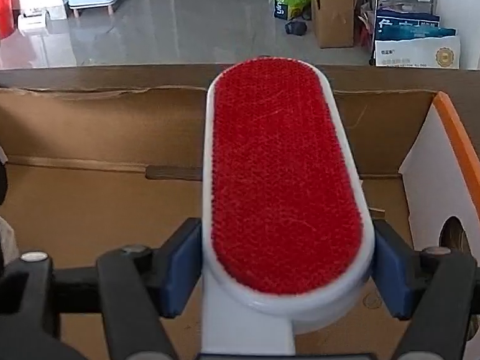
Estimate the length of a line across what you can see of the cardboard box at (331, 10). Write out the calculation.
True span: about 19.6 cm
Edge pixels: (312, 11), (355, 10)
Span in the image = sqrt((355 - 312)^2 + (11 - 10)^2) = 43 px
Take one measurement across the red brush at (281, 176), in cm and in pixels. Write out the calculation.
True span: about 4.5 cm
Edge pixels: (211, 176), (356, 176)
Span in the image = 356 - 211 = 145 px
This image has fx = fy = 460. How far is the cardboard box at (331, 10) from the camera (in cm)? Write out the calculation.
Distance = focal length * true span / span in the image = 460 * 19.6 / 43 = 209.7 cm
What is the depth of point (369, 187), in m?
0.30
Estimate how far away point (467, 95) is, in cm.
40.1
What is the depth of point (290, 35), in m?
2.33
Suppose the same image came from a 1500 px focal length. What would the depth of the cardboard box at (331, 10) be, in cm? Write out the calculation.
Distance = focal length * true span / span in the image = 1500 * 19.6 / 43 = 683.7 cm
